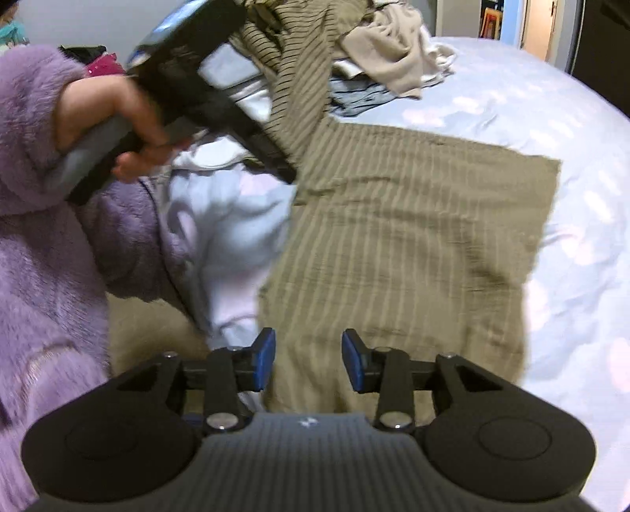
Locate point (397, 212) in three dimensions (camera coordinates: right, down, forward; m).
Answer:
(0.082, -0.047, 0.272)

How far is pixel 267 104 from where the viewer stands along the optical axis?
0.42 meters

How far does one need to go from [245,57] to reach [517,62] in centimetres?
107.6

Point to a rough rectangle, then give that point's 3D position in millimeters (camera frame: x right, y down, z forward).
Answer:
(414, 235), at (92, -23, 254)

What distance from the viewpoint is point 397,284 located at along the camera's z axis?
0.23 meters

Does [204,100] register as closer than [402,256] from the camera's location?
Yes

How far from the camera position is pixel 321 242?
10.52 inches

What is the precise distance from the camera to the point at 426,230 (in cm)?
25.5

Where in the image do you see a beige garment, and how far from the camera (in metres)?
(393,46), 0.415 metres

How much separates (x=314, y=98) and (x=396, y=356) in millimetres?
381

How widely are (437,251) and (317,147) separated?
0.20 m

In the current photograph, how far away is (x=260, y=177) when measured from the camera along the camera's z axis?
36.7cm

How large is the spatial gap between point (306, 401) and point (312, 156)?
0.27 m

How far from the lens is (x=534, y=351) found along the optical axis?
7.99 inches

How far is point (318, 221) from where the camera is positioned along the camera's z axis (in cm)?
28.1

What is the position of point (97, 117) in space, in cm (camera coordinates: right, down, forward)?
(-13.7, -9.1, 13.2)

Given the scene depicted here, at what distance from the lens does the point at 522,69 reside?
0.69 meters

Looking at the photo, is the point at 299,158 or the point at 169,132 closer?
the point at 169,132

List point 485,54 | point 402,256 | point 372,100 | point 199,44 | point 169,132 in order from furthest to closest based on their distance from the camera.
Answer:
point 485,54
point 372,100
point 402,256
point 169,132
point 199,44

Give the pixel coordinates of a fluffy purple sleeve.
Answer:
(35, 157)
